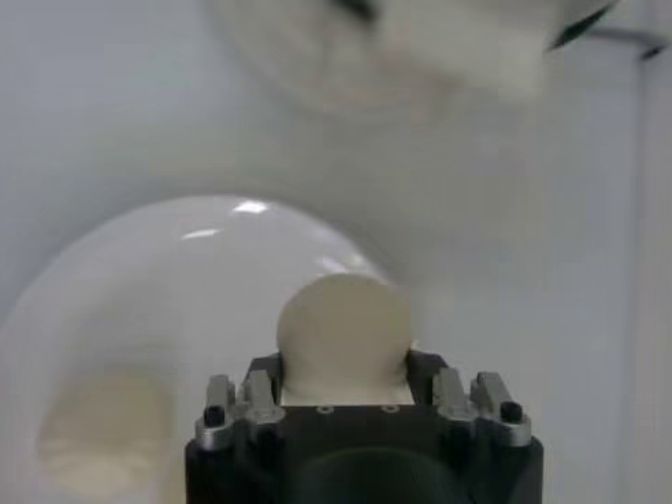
The surface at x=159, y=197 sits 33.5 cm from the camera.
The estimated depth of the surface at x=47, y=56 from the camera is 31.8 cm.
The scene depth at the surface at x=54, y=34 is 32.0 cm.
The distance between the camera and the surface at x=222, y=137 comes out to 35.1 cm.
Seen from the camera, the surface at x=167, y=55 lies at a depth of 34.2 cm.
